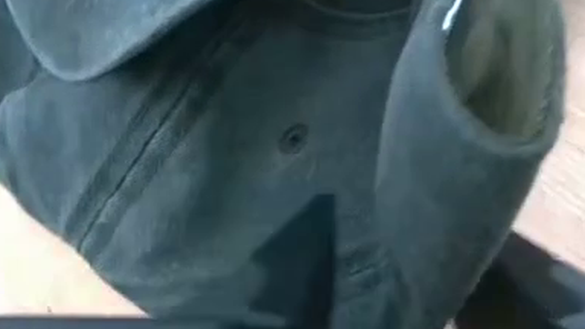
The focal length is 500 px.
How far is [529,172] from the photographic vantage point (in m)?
0.059

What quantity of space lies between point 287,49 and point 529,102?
0.289 ft

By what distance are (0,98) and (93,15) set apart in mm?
48

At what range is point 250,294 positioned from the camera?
0.214 feet

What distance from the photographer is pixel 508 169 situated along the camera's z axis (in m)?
0.058

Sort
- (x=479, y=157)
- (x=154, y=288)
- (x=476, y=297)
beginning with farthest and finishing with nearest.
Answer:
1. (x=154, y=288)
2. (x=476, y=297)
3. (x=479, y=157)

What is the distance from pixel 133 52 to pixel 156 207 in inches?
1.58

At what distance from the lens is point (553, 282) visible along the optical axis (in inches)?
2.51

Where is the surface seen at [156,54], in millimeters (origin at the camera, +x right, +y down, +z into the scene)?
(-36, -29, 134)

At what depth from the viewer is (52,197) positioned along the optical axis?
0.142 meters

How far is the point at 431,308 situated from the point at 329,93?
74mm

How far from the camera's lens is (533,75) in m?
0.065

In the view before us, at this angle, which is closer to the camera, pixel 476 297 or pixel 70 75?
pixel 476 297

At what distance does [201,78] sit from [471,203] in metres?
0.091

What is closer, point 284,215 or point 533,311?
point 533,311

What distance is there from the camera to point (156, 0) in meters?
0.116

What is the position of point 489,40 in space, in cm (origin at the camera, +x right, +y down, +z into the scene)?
(3.1, -2.0, 7.4)

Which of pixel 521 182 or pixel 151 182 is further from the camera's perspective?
pixel 151 182

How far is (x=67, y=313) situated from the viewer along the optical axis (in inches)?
6.07

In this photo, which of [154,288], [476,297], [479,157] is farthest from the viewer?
[154,288]

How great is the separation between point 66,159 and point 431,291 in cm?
10.5

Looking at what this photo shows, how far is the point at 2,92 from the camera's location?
154 mm

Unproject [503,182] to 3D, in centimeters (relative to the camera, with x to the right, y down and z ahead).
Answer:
(2.7, 0.2, 6.0)
